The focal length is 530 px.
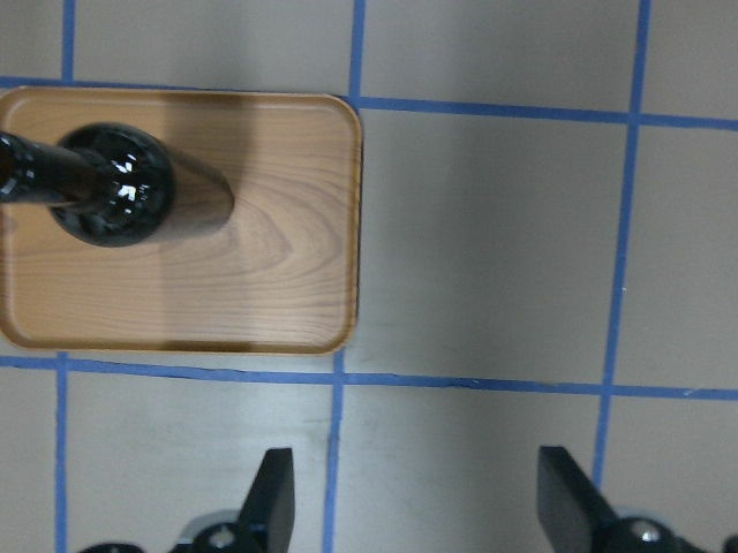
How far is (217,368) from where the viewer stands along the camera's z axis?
0.47 metres

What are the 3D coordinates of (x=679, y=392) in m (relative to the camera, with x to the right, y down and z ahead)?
(0.277, 0.106, 0.483)

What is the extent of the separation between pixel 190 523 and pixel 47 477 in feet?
0.45

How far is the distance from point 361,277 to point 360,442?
15.0cm

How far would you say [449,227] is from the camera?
464mm

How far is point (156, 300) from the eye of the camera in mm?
462

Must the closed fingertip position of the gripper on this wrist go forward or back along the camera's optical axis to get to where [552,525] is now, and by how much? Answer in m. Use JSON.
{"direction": "back", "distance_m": 0.022}

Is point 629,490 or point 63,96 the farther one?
point 629,490

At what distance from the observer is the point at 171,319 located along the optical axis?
0.46m

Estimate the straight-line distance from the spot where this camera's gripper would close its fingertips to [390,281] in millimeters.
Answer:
312

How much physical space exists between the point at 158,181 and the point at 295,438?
27.5 centimetres

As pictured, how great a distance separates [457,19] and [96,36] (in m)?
0.30

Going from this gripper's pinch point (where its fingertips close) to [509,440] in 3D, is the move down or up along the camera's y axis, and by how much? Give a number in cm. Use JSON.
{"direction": "down", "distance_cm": 9.1}

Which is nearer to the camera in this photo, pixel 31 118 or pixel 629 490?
pixel 31 118

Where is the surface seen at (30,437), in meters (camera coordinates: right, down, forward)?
(-0.307, 0.144, 0.474)

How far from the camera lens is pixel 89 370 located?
469 mm

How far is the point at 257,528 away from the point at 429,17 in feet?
1.43

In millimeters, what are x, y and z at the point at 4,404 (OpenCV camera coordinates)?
(-328, 115, 471)

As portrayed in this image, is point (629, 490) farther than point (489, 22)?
Yes

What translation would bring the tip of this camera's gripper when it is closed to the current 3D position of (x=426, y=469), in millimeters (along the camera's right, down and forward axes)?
(35, 118, 323)

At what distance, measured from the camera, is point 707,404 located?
484 mm

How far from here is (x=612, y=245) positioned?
0.47 meters

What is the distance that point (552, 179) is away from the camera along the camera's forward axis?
0.46m

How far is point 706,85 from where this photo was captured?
0.46m

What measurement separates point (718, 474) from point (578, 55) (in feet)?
1.31
